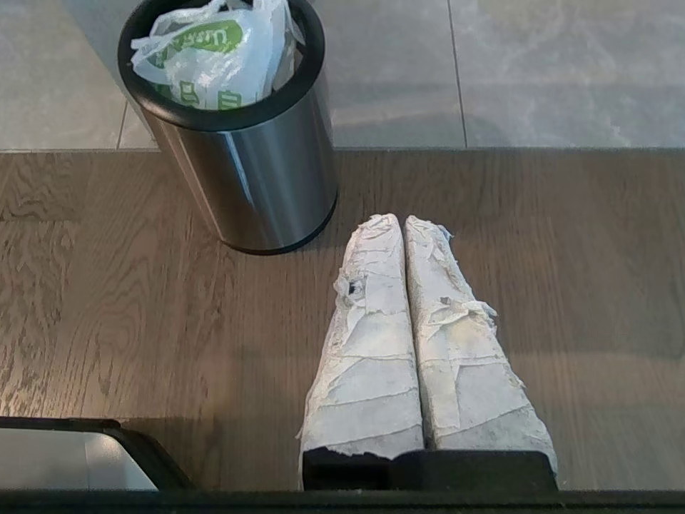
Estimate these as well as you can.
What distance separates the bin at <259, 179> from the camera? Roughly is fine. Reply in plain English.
Somewhere near 54 centimeters.

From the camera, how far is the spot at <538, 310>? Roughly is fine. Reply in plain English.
Depth: 71 centimeters.

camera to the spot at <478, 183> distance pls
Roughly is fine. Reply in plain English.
Estimated at 78 centimeters.

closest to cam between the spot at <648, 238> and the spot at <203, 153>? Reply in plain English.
The spot at <203, 153> is the nearer one.

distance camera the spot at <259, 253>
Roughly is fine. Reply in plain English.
73 centimeters from the camera.

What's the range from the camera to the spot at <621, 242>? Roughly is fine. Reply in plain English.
75 centimeters, roughly.

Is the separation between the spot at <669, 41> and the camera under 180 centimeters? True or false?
true

